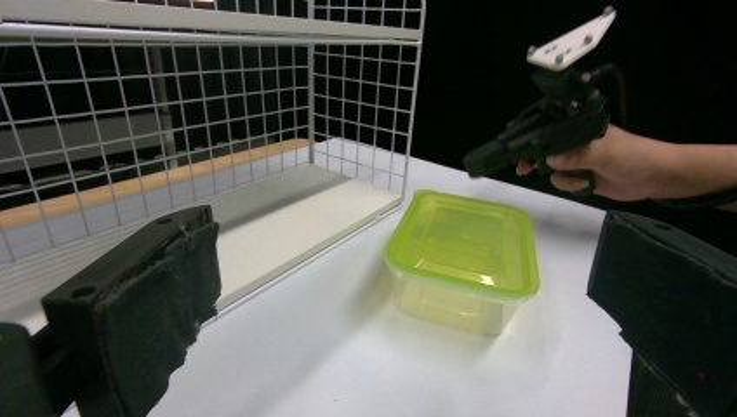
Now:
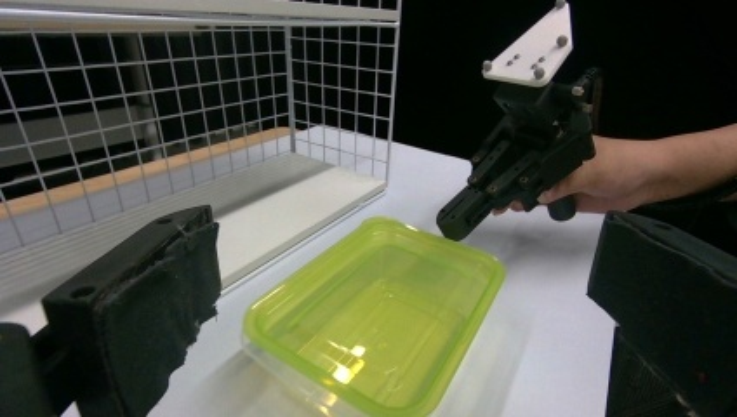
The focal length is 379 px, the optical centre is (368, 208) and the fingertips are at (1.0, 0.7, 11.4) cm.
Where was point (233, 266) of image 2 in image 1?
[246, 279]
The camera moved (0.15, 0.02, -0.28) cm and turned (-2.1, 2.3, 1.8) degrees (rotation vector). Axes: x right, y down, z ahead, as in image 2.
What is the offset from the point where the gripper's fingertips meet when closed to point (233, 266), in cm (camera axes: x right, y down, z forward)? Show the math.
Same point in image 1: (246, 279)
Lens distortion: small
Without the rotation = (246, 279) rotated by (2.1, -2.3, -1.8) degrees = (232, 270)
Parallax in y = 270 − 266 = 4 px, too small to triangulate
Depth ≈ 29.6 cm
Right of the camera = (x − centre x) × depth ÷ focal length = (233 − 368) × 29.6 ÷ 379 = -10.5 cm
Down from the camera = (y − centre y) × depth ÷ focal length = (266 − 208) × 29.6 ÷ 379 = 4.5 cm
Offset = (right, down, depth) − fingertips = (-10.5, 4.5, 29.6) − (1.0, 0.7, 11.4) = (-11.5, 3.8, 18.2) cm
Would the fingertips close on that exact spot? no
